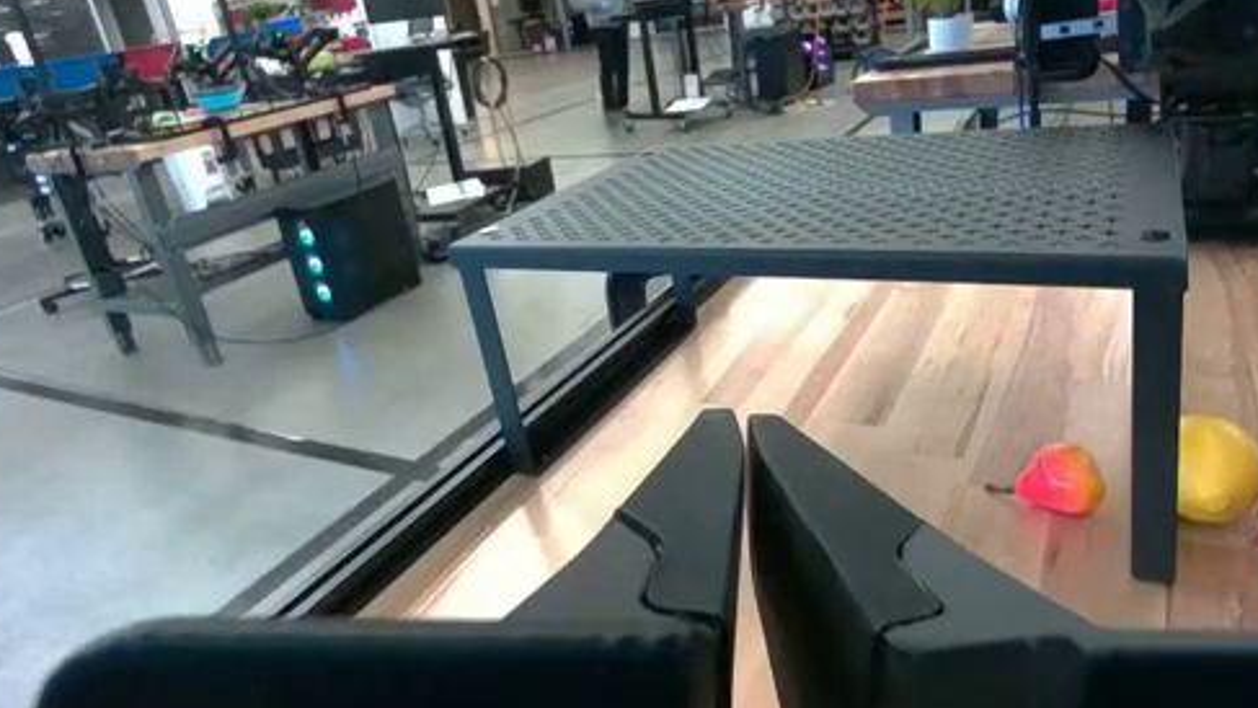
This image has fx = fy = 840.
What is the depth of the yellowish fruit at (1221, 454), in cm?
34.9
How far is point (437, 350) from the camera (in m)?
2.408
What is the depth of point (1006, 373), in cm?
48.5
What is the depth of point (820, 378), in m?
0.517
